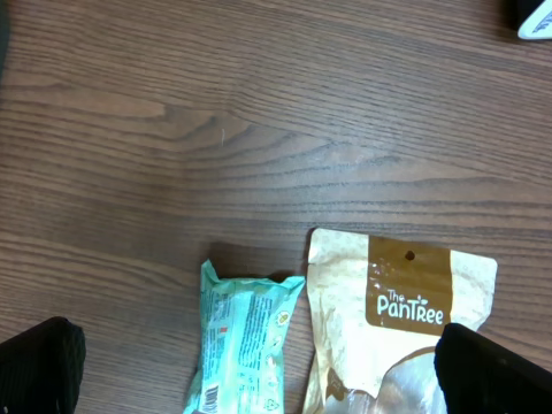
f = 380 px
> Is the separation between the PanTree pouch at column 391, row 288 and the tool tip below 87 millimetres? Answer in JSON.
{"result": false}
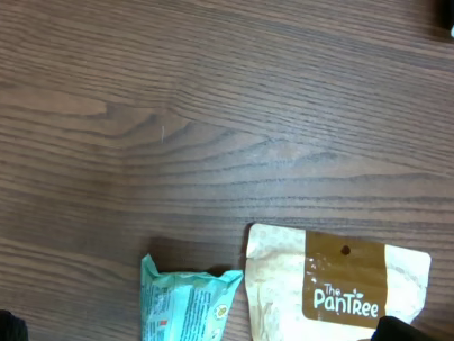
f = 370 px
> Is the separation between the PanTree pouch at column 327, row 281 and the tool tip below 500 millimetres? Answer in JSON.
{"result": true}
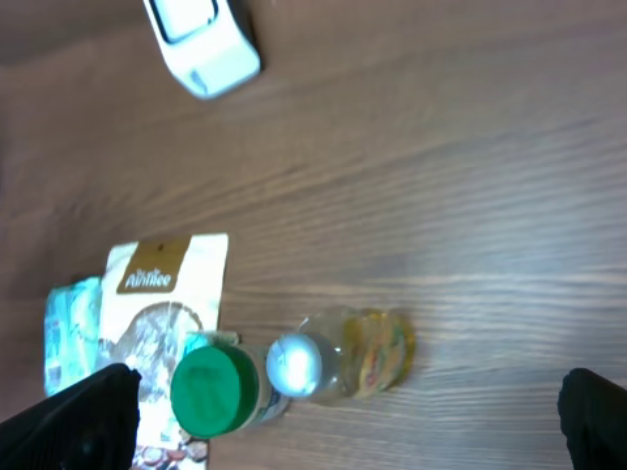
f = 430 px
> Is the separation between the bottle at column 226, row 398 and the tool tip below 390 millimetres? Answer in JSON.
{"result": true}
